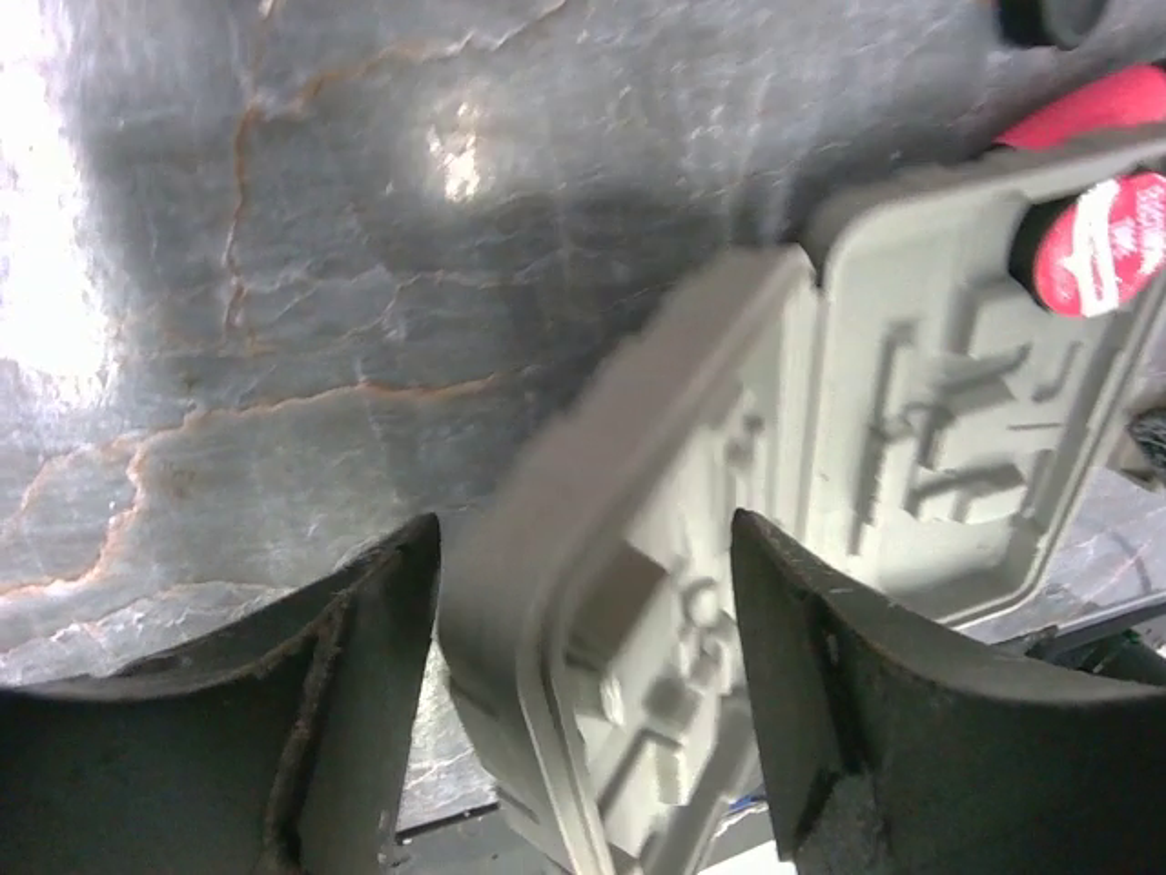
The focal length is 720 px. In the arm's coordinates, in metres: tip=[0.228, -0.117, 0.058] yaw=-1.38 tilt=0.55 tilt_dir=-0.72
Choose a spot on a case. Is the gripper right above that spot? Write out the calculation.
Case: at (860, 383)
Going straight down, the gripper lands at: (500, 423)
Offset right in the image ≈ 0.112 m
Offset up in the image ≈ -0.005 m (as if seen from straight overhead; perspective puts the point's pixel above the landing spot)
Image right, in the arm's axes = (cos(yaw), sin(yaw)) = (cos(-1.38), sin(-1.38)) = (0.190, -0.982)
Image up, in the arm's axes = (-sin(yaw), cos(yaw)) = (0.982, 0.190)
Move = offset right × image right + offset up × image up = 0.112 × (0.190, -0.982) + (-0.005) × (0.982, 0.190) = (0.016, -0.111) m
Target = tip + move = (0.228, -0.117) + (0.016, -0.111) = (0.244, -0.228) m
Length of the move = √(0.016² + (-0.111)²) = 0.112 m
Lined up (within 0.02 m)? 0.112 ≥ 0.02, so no
